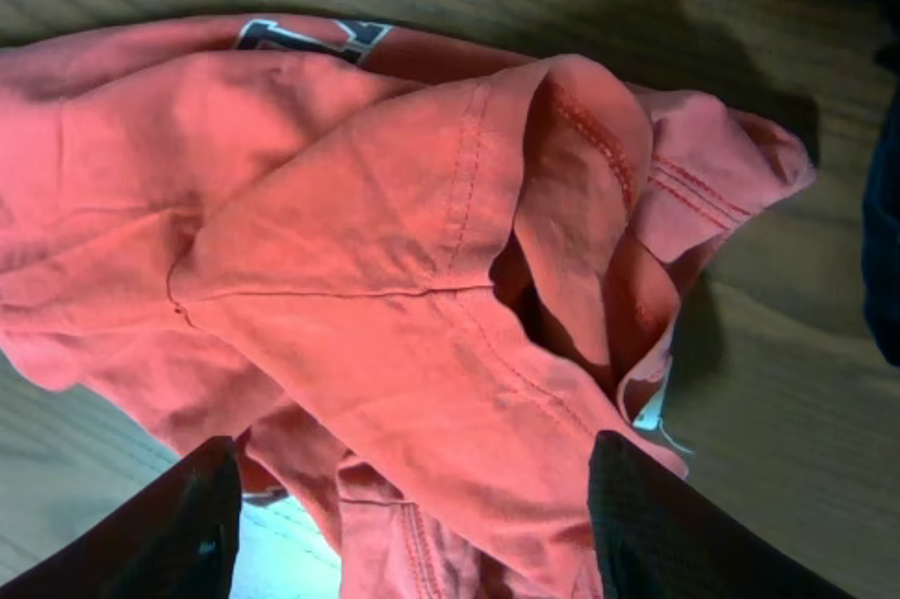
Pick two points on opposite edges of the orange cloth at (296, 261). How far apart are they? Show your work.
Actual span ≈ 19.7 cm
Edges: (260, 488), (334, 23)
Span in the image = √((334 - 260)² + (488 - 23)²) = 471 px
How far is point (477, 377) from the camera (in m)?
0.188
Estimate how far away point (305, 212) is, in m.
0.199
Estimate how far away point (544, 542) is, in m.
0.197
